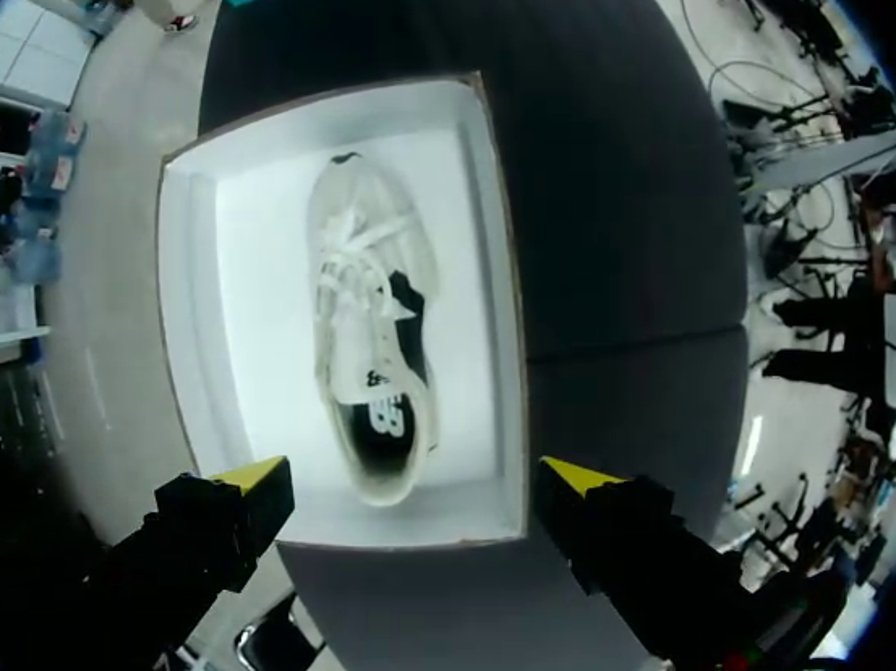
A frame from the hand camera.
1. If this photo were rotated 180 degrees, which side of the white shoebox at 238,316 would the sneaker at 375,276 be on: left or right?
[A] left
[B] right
[A] left
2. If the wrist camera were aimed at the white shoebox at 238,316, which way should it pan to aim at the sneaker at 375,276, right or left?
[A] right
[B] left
[A] right
